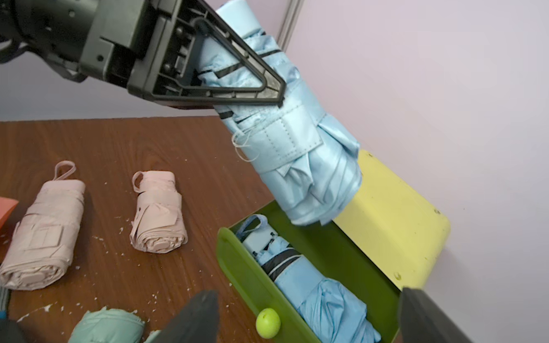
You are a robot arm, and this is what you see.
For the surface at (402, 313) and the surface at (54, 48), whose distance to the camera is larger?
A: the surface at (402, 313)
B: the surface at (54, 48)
B
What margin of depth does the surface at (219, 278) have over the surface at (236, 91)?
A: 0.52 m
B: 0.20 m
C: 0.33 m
C
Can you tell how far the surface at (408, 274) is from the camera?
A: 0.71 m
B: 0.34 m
B
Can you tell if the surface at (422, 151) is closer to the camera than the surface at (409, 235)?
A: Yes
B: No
B
